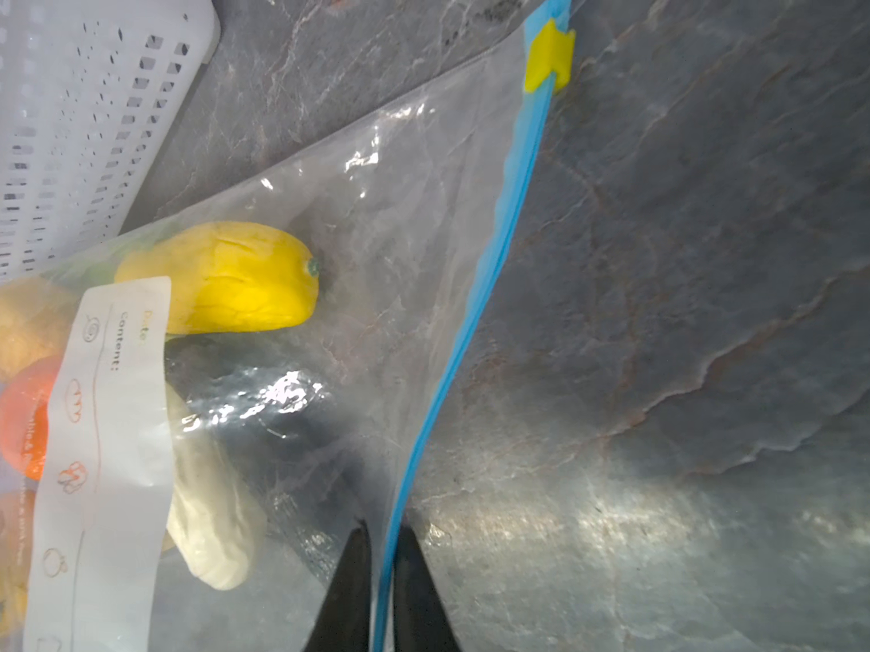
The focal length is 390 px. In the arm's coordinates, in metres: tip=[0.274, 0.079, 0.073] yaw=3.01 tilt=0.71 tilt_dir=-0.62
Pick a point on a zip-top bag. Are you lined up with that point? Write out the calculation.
Zip-top bag: at (390, 238)
Going straight down, the gripper lands at: (476, 453)
Offset right in the image ≈ -0.038 m
Offset up in the image ≈ 0.074 m
Image right, in the arm's axes = (cos(yaw), sin(yaw)) = (cos(3.01), sin(3.01)) = (-0.991, 0.131)
Image up, in the arm's axes = (-sin(yaw), cos(yaw)) = (-0.131, -0.991)
Move = offset right × image right + offset up × image up = -0.038 × (-0.991, 0.131) + 0.074 × (-0.131, -0.991) = (0.028, -0.078) m
Target = tip + move = (0.274, 0.079) + (0.028, -0.078) = (0.302, 0.001) m
Length of the move = √(0.028² + (-0.078)²) = 0.083 m
Lined up (within 0.02 m)? 0.083 ≥ 0.02, so no
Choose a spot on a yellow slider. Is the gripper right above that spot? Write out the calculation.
Yellow slider: at (549, 56)
Going straight down, the gripper lands at: (476, 453)
Offset right in the image ≈ 0.020 m
Offset up in the image ≈ 0.118 m
Image right, in the arm's axes = (cos(yaw), sin(yaw)) = (cos(3.01), sin(3.01)) = (-0.991, 0.131)
Image up, in the arm's axes = (-sin(yaw), cos(yaw)) = (-0.131, -0.991)
Move = offset right × image right + offset up × image up = 0.020 × (-0.991, 0.131) + 0.118 × (-0.131, -0.991) = (-0.035, -0.114) m
Target = tip + move = (0.274, 0.079) + (-0.035, -0.114) = (0.239, -0.035) m
Length of the move = √((-0.035)² + (-0.114)²) = 0.119 m
Lined up (within 0.02 m)? 0.119 ≥ 0.02, so no
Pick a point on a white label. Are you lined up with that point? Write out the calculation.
White label: at (103, 464)
Going straight down, the gripper lands at: (476, 453)
Offset right in the image ≈ -0.109 m
Offset up in the image ≈ -0.003 m
Image right, in the arm's axes = (cos(yaw), sin(yaw)) = (cos(3.01), sin(3.01)) = (-0.991, 0.131)
Image up, in the arm's axes = (-sin(yaw), cos(yaw)) = (-0.131, -0.991)
Move = offset right × image right + offset up × image up = -0.109 × (-0.991, 0.131) + (-0.003) × (-0.131, -0.991) = (0.108, -0.011) m
Target = tip + move = (0.274, 0.079) + (0.108, -0.011) = (0.382, 0.068) m
Length of the move = √(0.108² + (-0.011)²) = 0.109 m
Lined up (within 0.02 m)? 0.109 ≥ 0.02, so no
